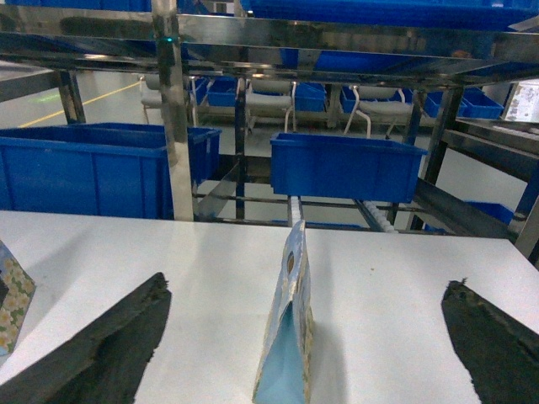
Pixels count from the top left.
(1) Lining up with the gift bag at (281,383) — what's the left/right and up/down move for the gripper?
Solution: That's 0.7 cm left and 23.4 cm down.
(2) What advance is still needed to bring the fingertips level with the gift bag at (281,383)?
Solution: It's 11.7 cm.
